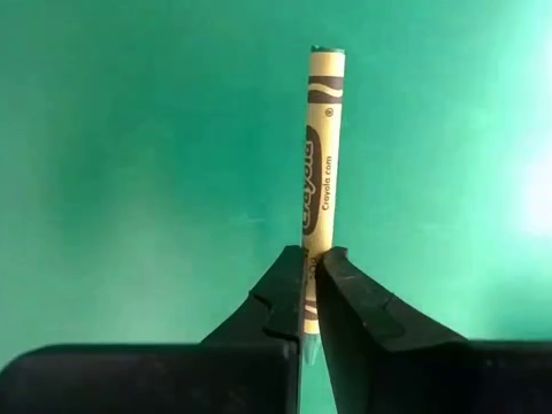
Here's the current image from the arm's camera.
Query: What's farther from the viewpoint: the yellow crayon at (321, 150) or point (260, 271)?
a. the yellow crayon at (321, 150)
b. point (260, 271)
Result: b.
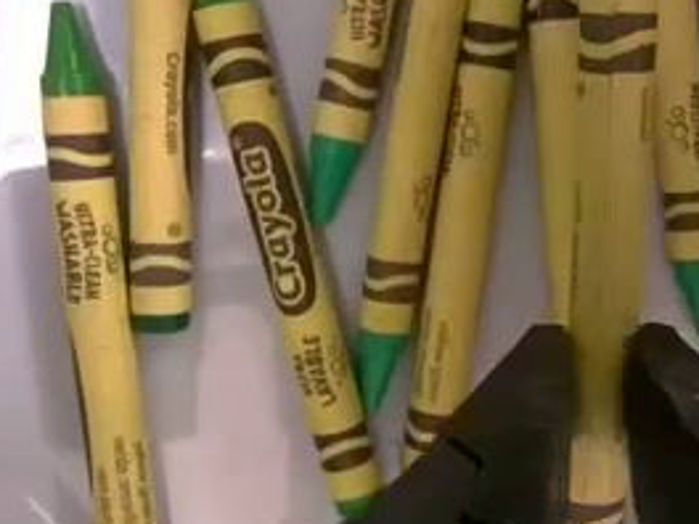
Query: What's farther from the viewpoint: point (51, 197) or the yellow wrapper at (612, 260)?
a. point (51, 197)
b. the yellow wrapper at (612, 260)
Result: a.
